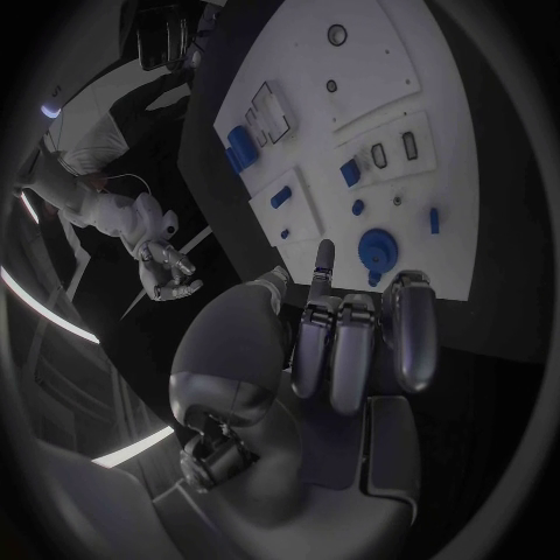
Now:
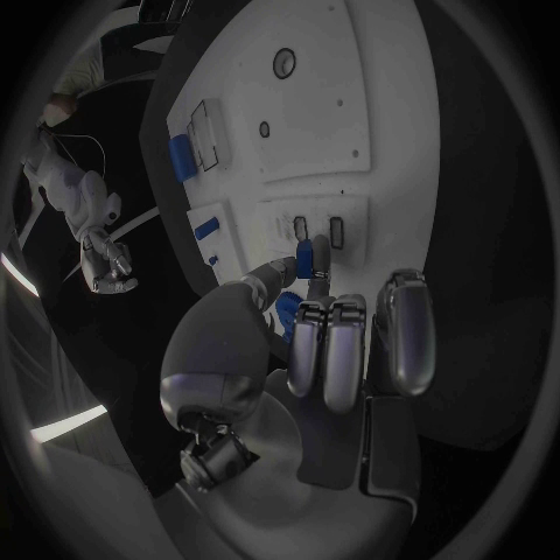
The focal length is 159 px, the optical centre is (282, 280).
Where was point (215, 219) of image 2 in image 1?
[286, 188]
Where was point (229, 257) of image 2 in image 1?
[303, 222]
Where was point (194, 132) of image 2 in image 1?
[255, 116]
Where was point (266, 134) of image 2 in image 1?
[334, 89]
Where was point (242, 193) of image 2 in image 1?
[313, 151]
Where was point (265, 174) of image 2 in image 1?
[338, 121]
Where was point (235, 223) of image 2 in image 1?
[307, 185]
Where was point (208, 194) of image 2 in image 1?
[273, 171]
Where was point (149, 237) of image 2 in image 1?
[197, 263]
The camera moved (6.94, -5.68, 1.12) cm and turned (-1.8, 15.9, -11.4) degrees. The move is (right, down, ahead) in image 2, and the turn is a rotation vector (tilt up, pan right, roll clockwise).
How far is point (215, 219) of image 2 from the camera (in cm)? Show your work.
Match in image 1: (286, 188)
Lens distortion: too large to triangulate
Depth by eye ≈ 22.5 cm
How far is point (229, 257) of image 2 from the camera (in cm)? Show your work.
Match in image 1: (303, 222)
Lens distortion: too large to triangulate
Depth by eye ≈ 26.0 cm
